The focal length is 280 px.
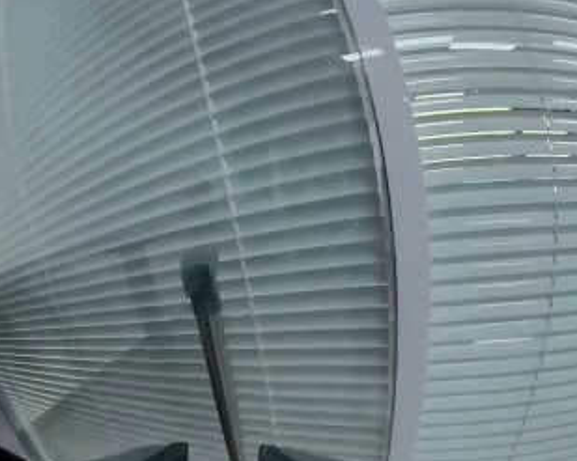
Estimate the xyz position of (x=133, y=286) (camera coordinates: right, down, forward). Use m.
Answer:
(-0.181, 0.059, 0.295)

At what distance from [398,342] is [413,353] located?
2.1 centimetres

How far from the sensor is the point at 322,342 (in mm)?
274

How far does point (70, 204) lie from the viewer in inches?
11.60

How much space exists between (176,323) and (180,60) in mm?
279

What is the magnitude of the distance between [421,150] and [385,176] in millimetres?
38

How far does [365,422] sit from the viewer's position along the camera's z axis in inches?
10.69

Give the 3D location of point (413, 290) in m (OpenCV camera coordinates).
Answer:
(0.116, 0.050, 0.254)

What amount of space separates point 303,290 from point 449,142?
0.184 m

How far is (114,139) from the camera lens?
27.6 cm

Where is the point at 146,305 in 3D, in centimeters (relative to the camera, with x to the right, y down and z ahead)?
(-16.6, 8.2, 29.6)

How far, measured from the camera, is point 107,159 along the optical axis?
0.281m

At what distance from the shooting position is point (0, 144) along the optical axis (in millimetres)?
301

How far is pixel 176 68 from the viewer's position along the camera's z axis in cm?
26.1

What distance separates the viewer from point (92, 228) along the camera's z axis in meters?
0.294

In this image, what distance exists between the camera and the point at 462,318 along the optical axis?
24.9cm

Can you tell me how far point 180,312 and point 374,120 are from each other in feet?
0.882

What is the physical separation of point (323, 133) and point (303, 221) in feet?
0.254
